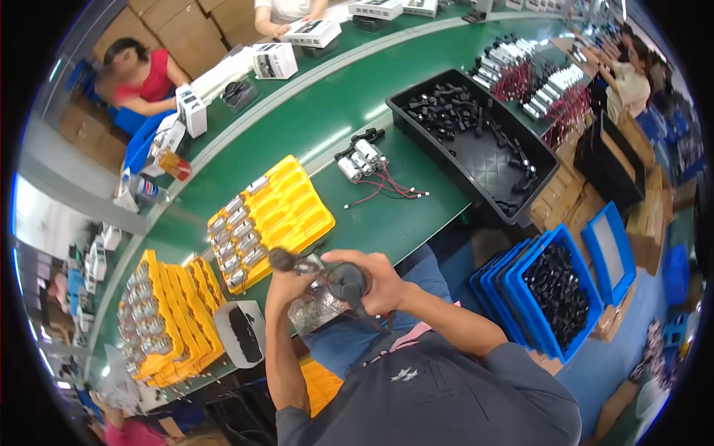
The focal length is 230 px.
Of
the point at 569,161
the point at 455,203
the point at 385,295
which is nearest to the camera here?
the point at 385,295

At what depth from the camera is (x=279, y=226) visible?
0.522 meters

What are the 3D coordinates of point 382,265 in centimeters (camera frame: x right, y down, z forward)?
(2.2, 5.2, 27.6)

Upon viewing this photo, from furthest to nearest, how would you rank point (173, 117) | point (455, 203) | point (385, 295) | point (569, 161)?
1. point (569, 161)
2. point (173, 117)
3. point (455, 203)
4. point (385, 295)

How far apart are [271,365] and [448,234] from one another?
3.875 ft

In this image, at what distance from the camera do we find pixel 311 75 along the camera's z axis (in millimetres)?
687

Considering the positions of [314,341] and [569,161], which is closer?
[314,341]

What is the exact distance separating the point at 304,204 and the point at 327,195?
59 mm

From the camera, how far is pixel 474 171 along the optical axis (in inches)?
55.79

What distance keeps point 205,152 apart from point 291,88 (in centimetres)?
38.4

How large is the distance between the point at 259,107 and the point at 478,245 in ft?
4.134

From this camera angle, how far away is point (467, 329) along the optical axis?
0.298m

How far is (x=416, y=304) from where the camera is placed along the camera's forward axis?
0.992 feet

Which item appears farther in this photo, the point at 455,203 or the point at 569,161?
the point at 569,161

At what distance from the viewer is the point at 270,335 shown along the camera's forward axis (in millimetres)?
338

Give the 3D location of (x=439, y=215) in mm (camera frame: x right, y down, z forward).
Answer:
(171, -17, 503)

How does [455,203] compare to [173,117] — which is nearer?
[455,203]

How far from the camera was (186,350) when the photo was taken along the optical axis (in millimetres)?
297

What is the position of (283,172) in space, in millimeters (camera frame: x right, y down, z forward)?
(-211, -132, 558)

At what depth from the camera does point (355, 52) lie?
0.685 metres

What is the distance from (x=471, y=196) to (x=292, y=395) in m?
0.560

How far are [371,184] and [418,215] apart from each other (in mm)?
130

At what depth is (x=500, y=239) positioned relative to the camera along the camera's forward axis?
105.0 centimetres
